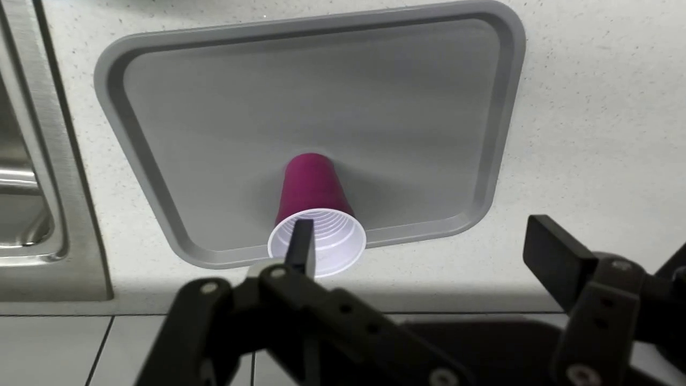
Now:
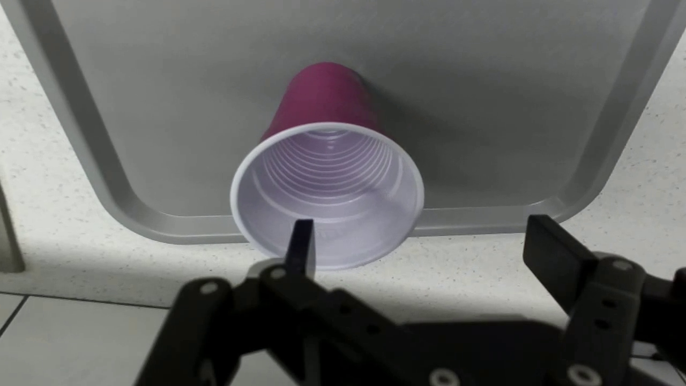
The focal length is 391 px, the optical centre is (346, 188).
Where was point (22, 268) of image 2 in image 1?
[112, 296]
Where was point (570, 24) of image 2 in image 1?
[447, 117]
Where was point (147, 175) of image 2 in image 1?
[199, 227]
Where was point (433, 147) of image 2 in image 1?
[380, 191]
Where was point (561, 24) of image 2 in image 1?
[442, 118]
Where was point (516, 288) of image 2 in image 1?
[456, 273]
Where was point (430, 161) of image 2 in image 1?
[379, 199]
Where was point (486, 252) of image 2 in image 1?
[429, 251]
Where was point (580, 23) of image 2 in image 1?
[453, 116]
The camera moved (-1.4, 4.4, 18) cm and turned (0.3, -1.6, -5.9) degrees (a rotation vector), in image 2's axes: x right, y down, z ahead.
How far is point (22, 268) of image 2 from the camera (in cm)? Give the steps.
Match in image 1: (112, 296)
Lens distortion: small
Corrected for the turn = (112, 296) rotated by (-0.3, 1.6, 5.9) degrees = (117, 273)
Shift in x = 117 - 22 = 95 px
Pixels from centre = 117 - 346 = -229 px
Depth = (focal length * move right - pixels from centre * move ahead) / shift = (391 * (-1.4) - (-229) * 18) / 95 = (-547.4 - (-4122)) / 95 = 3574.6 / 95 = 37.6 cm
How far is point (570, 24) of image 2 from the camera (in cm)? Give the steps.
Match in image 1: (447, 117)
Lens distortion: small
Corrected for the turn = (447, 117) rotated by (-0.3, 1.6, 5.9) degrees = (465, 130)
Shift in y = 130 - 24 = 106 px
Pixels from centre = 130 - 188 = -58 px
Depth = (focal length * move down - pixels from centre * move ahead) / shift = (391 * 4.4 - (-58) * 18) / 106 = (1720.4 - (-1044)) / 106 = 2764.4 / 106 = 26.1 cm
